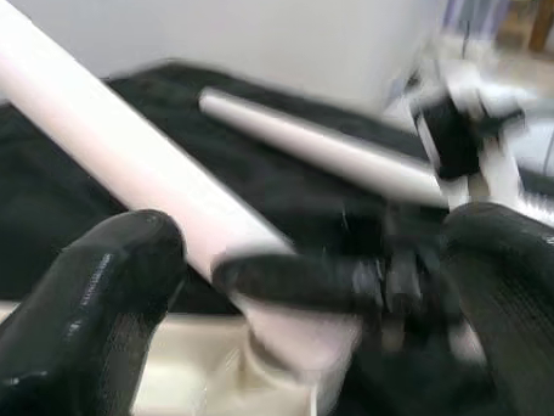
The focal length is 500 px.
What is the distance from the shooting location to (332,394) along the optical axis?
282 mm

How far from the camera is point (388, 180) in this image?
1.632ft

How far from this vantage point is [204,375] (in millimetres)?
295

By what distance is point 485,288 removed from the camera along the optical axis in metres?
0.09

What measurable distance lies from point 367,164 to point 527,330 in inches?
17.48

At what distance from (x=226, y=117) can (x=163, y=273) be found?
0.57m

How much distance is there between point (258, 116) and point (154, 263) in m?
0.54

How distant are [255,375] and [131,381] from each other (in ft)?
0.68

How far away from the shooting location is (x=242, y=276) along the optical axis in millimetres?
232

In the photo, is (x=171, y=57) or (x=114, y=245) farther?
(x=171, y=57)

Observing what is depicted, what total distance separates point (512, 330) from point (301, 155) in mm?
490

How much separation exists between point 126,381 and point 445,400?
0.26 metres

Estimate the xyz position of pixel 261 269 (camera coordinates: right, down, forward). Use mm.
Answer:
(-8, 28, 227)

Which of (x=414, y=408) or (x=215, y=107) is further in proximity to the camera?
(x=215, y=107)

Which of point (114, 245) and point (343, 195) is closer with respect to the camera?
point (114, 245)

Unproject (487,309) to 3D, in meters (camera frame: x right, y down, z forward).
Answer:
(0.035, 0.017, 0.085)

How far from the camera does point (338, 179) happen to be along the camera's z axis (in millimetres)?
530

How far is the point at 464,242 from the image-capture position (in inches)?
3.61

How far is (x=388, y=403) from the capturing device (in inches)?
11.25

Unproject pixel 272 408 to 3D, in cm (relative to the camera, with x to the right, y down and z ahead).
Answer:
(-0.3, 10.7, 26.7)

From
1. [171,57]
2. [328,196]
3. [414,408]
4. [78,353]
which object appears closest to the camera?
[78,353]

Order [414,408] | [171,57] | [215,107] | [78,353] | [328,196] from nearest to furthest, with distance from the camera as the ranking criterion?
[78,353]
[414,408]
[328,196]
[215,107]
[171,57]

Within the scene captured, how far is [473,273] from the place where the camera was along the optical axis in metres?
0.09
